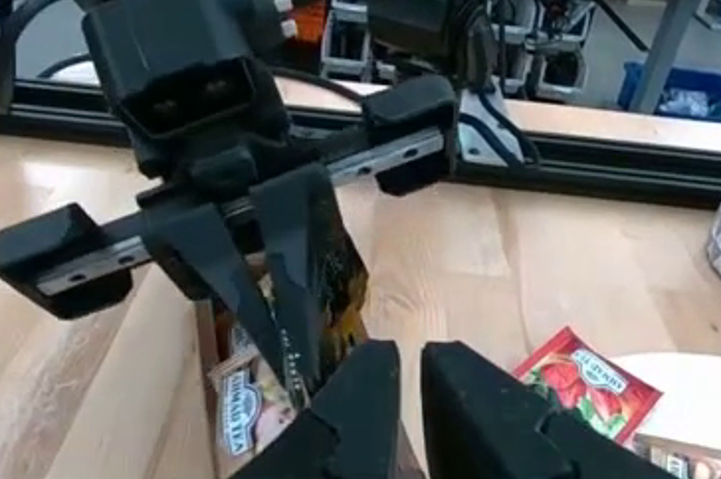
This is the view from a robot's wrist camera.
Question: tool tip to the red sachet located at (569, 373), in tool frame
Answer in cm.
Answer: Right 11.0 centimeters; down 13.0 centimeters; forward 20.3 centimeters

